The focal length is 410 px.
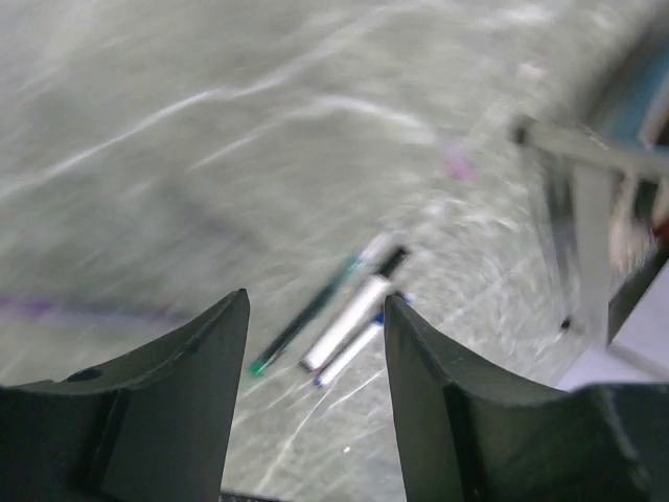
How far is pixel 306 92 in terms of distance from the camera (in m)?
0.224

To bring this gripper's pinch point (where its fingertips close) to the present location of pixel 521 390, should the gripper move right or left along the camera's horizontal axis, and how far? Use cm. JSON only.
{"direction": "right", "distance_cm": 3.7}

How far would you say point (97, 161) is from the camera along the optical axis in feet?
0.603

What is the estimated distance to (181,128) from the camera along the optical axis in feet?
0.645

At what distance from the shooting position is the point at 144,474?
2.85 inches

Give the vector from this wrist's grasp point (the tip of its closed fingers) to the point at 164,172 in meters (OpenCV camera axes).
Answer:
(-0.077, -0.058, 0.052)

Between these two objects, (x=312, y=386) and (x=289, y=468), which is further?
(x=289, y=468)

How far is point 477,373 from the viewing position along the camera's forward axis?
0.078 m

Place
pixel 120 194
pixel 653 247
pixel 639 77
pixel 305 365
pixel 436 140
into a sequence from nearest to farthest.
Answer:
pixel 120 194
pixel 436 140
pixel 305 365
pixel 639 77
pixel 653 247

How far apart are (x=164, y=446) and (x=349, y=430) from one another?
14.21 inches

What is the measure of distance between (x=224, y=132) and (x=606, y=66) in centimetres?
36.3

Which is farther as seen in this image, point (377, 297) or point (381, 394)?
point (381, 394)

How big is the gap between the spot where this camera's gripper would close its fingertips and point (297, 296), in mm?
140

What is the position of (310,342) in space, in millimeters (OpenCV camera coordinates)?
(-17, 68, 316)

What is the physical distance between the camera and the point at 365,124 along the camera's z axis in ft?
0.834

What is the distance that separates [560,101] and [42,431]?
416 millimetres

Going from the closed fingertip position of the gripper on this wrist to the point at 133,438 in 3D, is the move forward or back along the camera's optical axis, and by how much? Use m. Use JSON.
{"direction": "back", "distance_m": 0.084}

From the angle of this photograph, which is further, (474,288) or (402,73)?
(474,288)

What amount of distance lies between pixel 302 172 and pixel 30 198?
0.442 feet

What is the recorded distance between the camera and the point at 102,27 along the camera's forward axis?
16.4cm

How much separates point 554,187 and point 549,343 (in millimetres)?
298

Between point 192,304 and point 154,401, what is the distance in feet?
0.590

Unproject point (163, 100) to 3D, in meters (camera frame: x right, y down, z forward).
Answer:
(-0.078, -0.070, 0.187)

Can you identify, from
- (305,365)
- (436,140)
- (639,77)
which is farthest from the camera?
(639,77)

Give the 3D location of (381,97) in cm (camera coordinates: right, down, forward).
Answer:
(3.0, -9.6, 25.2)

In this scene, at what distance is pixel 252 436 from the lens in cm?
32.9

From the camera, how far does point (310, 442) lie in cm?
37.8
